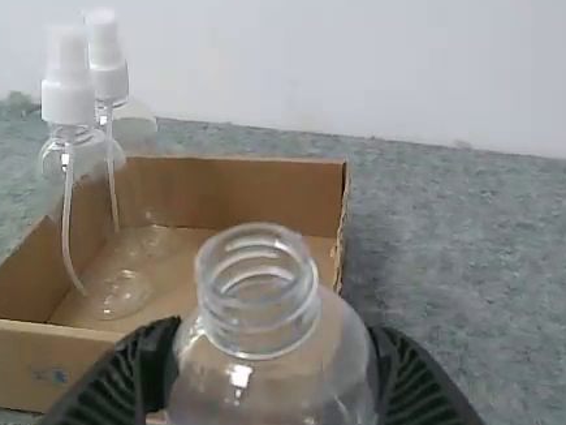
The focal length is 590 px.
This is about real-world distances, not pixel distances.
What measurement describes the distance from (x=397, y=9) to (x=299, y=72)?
91 mm

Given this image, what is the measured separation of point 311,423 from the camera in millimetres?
109

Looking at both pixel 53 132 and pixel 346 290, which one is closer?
pixel 53 132

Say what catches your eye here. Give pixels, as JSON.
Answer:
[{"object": "clear plastic bottle", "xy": [258, 359]}]

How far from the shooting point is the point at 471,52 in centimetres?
42.1

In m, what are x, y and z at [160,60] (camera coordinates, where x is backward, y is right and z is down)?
(-0.508, -0.105, -0.130)

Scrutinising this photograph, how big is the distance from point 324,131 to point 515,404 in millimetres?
290

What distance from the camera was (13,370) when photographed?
249 millimetres

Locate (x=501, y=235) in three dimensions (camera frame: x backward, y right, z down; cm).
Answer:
(-36.2, 13.6, 1.4)

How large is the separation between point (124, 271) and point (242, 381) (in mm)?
248

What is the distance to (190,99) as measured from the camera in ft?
1.70

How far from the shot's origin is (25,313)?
0.29 m

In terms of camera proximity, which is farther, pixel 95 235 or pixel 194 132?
pixel 194 132

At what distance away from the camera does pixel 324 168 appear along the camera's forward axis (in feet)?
1.11

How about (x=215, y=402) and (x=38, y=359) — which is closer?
(x=215, y=402)

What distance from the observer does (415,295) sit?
1.049ft

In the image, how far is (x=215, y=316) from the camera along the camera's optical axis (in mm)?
108

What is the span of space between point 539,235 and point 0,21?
487 millimetres
